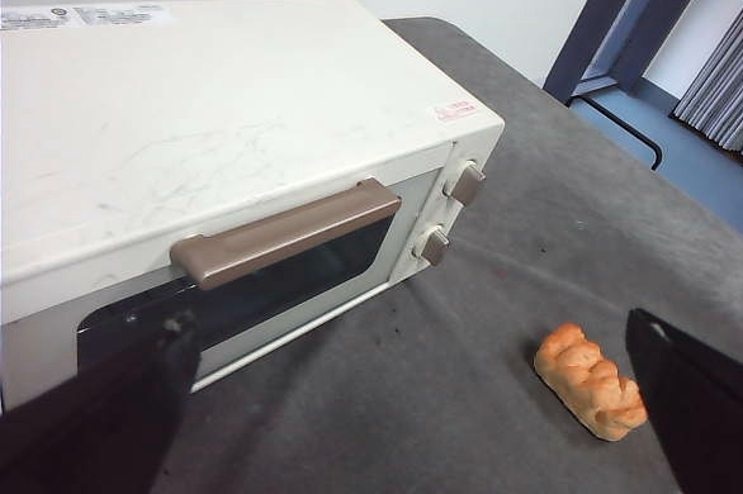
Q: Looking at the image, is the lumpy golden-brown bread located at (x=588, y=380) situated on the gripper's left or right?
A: Right.
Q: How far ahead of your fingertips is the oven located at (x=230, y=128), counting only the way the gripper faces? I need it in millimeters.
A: Roughly 220 mm ahead of the tips.
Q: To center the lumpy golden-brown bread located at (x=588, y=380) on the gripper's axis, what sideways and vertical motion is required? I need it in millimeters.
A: The gripper should go 149 mm to the right and 258 mm down.
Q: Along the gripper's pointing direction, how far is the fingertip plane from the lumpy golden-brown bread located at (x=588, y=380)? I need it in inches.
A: Something like 12.0 in.
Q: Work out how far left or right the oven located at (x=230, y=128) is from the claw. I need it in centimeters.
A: I'd say 10.8 cm to the left.
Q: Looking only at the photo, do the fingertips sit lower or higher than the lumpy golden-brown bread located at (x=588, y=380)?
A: The fingertips are higher in the photo.
